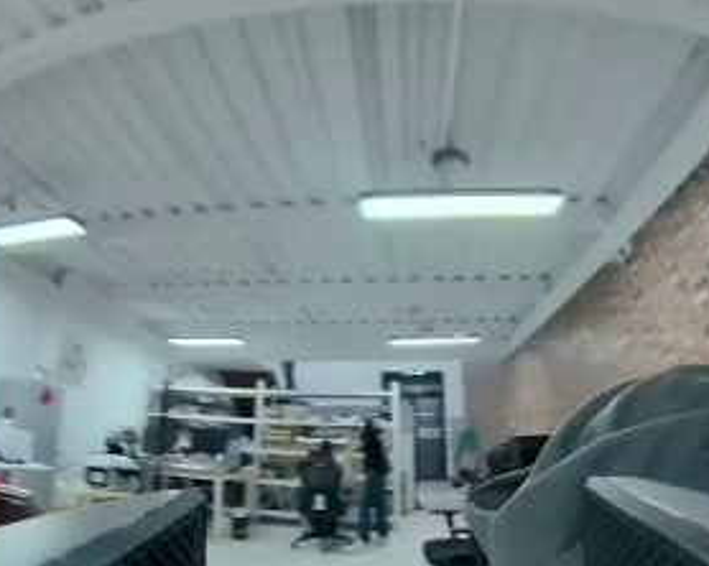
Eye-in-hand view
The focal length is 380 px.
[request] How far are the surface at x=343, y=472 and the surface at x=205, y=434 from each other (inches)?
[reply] The distance is about 83.4 inches.
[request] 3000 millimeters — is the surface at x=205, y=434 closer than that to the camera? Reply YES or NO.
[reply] NO
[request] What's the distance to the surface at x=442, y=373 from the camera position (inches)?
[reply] It's roughly 210.5 inches from the lens.
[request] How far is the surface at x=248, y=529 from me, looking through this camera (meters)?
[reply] I'd say 4.153 meters.
